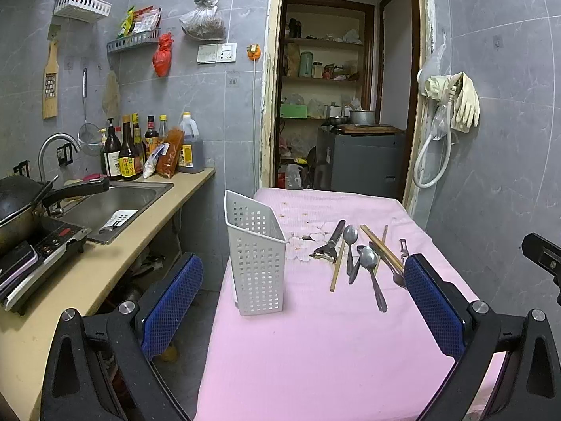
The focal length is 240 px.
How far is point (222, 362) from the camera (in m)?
0.243
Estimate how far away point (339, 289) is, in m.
0.403
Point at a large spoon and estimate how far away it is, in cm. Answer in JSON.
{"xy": [370, 257], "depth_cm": 46.1}
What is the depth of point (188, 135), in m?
0.889
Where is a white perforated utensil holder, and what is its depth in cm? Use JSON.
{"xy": [258, 241], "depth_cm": 28.7}
